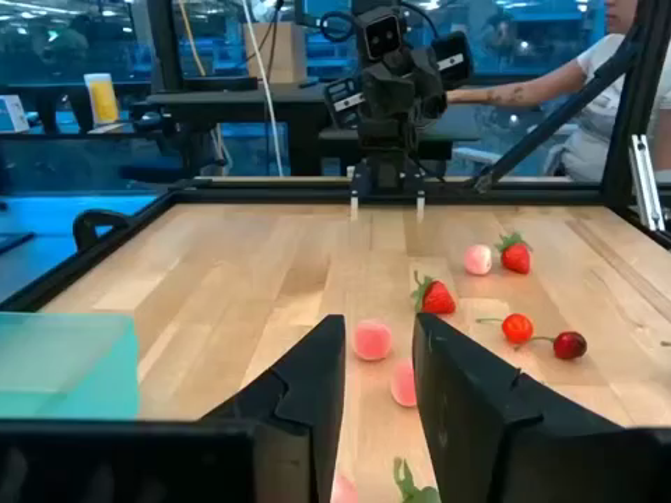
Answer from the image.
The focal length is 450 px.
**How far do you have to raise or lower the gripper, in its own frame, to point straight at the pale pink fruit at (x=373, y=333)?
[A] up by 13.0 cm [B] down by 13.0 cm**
B

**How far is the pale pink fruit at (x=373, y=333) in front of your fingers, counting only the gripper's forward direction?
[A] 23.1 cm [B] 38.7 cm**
A

